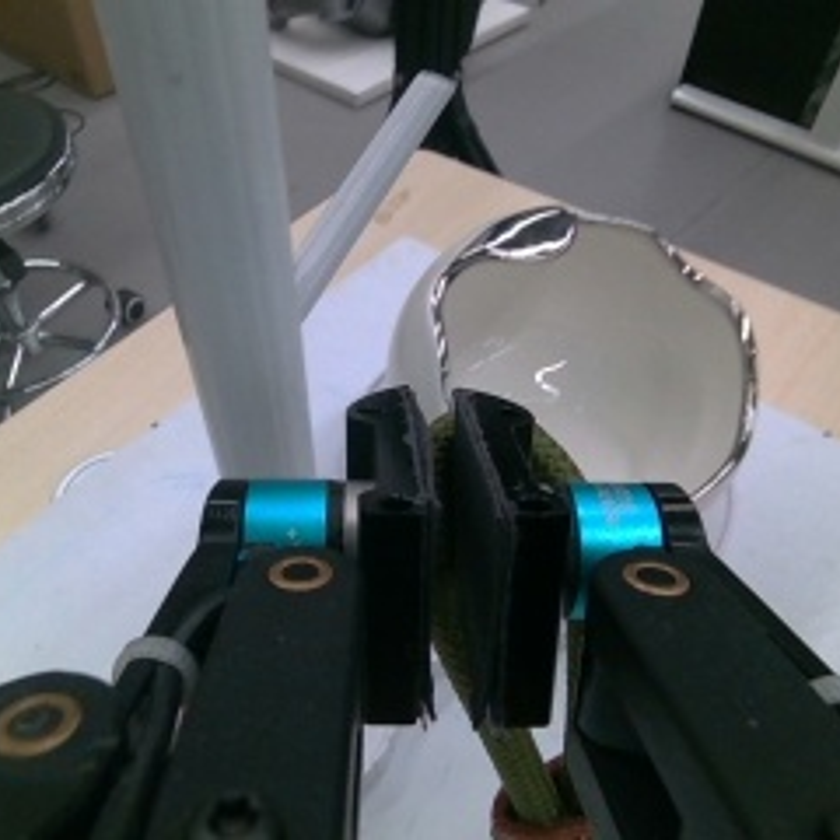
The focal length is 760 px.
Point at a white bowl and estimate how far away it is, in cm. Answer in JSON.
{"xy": [565, 316], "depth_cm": 31.4}
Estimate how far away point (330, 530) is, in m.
0.08
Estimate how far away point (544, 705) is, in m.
0.09
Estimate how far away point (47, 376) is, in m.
1.20
